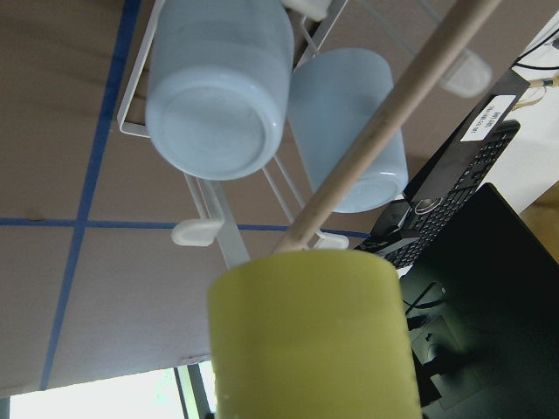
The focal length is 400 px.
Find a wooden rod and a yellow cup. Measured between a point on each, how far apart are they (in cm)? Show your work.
Wooden rod: pixel (466, 17), depth ≈ 15.1 cm
Yellow cup: pixel (309, 338), depth ≈ 10.5 cm
Gap across the image ≈ 12.3 cm
Depth gap = 15.1 - 10.5 = 4.6 cm
Straight-line distance = √(gap across the image² + depth gap²) = √(12.3² + 4.6²) = 13.1 cm
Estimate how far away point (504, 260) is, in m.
0.562
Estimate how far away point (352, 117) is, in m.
0.224
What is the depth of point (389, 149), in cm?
21.9
